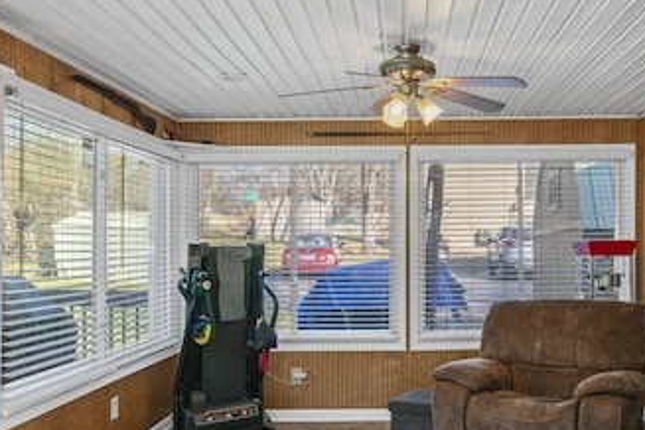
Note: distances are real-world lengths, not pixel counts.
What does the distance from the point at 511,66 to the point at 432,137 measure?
4.92 ft

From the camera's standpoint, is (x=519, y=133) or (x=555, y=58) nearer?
(x=555, y=58)

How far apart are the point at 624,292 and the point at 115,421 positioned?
3884mm

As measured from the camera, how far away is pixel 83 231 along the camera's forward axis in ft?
13.7

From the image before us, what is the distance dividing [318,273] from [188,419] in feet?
5.07

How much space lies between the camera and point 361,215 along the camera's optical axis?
5.43m

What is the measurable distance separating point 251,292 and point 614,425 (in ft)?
8.79

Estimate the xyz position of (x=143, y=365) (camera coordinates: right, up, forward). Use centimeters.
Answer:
(-124, -107, 483)

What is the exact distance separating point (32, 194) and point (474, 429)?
2735 mm

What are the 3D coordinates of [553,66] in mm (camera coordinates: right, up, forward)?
(1386, 894, 3827)

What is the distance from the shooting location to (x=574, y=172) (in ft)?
17.1

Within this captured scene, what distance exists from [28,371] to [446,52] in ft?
9.11

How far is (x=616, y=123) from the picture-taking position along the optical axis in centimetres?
515

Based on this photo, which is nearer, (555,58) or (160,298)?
(555,58)

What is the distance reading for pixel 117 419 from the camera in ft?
14.7

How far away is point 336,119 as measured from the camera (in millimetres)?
5456

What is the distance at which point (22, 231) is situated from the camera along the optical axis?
3.60 m

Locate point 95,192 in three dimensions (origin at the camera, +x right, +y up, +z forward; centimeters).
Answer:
(-136, 13, 431)

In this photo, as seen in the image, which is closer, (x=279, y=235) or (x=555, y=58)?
(x=555, y=58)

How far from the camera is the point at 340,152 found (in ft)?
17.8

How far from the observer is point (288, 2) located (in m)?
3.00
